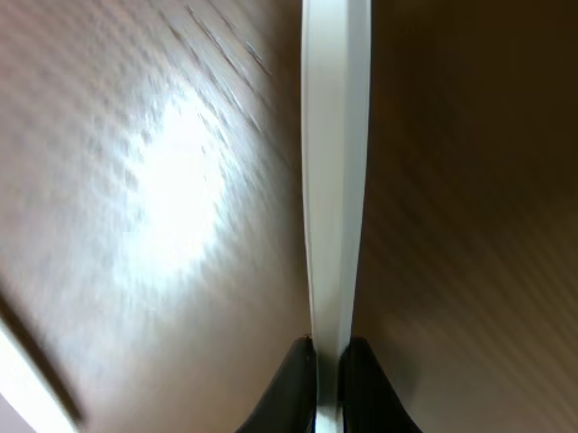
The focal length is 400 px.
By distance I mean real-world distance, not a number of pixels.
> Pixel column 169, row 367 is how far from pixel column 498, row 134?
approximately 11.3 centimetres
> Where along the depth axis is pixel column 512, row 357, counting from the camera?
approximately 11.6 centimetres
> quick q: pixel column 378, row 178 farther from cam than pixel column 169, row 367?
no
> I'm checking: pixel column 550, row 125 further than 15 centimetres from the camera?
no
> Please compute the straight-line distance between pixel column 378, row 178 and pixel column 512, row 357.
approximately 7.6 centimetres
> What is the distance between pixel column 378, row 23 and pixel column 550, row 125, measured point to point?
approximately 4.2 centimetres
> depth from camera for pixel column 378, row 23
approximately 7.2 centimetres
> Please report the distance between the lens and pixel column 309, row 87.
approximately 7.7 centimetres
